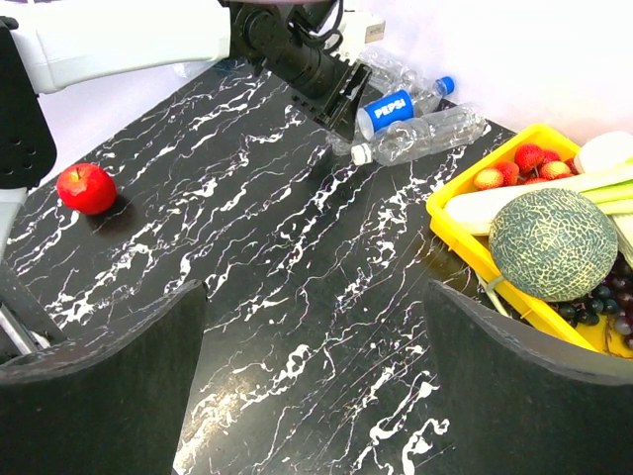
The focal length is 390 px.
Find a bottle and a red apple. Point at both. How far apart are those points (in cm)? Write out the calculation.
Bottle: pixel (416, 138), depth: about 59.2 cm
Red apple: pixel (86, 188), depth: about 57.4 cm
Gap in the image plane: about 50.4 cm
Depth gap = 59.2 - 57.4 = 1.8 cm
Distance = sqrt(gap in the image plane^2 + depth gap^2) = sqrt(50.4^2 + 1.8^2) = 50.4 cm
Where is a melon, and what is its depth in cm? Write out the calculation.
Position in the image: (552, 241)
Edges: (509, 203), (595, 285)
Apparent size = sqrt((595 - 509)^2 + (285 - 203)^2) = 119 px
Physical size: about 11.4 cm
Depth = focal length * physical size / apparent size = 390 * 11.4 / 119 = 37.4 cm
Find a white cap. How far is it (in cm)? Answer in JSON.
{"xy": [361, 152], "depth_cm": 59.5}
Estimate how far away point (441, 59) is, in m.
0.653
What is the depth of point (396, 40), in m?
0.688
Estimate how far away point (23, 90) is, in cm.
27.6
